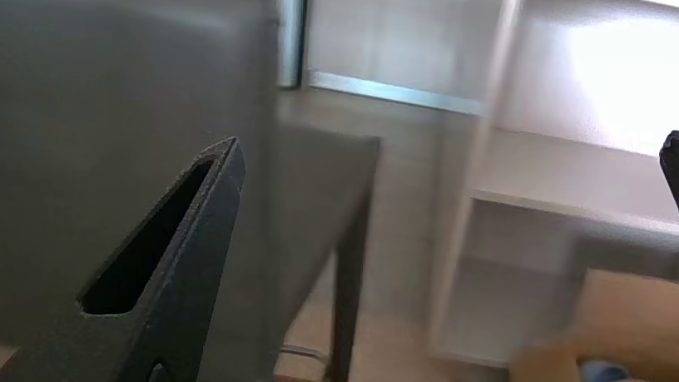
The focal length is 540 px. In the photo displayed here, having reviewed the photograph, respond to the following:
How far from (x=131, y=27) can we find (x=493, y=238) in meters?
1.06

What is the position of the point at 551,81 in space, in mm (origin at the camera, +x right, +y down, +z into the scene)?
(430, -221, 1032)

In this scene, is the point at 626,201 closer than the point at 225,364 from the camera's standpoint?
No

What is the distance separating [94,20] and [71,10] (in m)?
0.01

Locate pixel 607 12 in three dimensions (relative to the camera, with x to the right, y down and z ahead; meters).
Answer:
(0.510, -0.340, 0.944)

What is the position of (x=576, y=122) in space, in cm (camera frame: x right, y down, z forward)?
(49.3, -14.1, 105.4)

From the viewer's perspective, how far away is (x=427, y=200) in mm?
1707

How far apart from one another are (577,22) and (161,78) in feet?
3.02

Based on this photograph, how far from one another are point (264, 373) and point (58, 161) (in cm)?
17.5

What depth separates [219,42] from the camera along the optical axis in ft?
0.86

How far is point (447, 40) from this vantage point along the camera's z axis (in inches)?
94.32

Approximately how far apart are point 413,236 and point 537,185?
69.4cm

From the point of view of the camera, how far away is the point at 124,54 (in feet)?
0.91

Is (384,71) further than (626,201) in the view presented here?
Yes

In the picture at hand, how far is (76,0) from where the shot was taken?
0.27 meters

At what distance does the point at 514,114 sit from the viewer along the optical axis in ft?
3.53

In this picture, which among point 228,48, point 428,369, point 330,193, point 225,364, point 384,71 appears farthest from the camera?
point 384,71

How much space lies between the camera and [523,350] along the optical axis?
36.30 inches

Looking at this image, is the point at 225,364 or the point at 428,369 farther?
the point at 428,369

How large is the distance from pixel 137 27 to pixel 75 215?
117 millimetres

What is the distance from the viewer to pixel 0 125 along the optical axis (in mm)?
309

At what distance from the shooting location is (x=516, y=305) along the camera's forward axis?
109.3 centimetres

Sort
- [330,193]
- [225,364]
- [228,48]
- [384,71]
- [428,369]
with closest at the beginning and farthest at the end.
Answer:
[228,48]
[225,364]
[330,193]
[428,369]
[384,71]
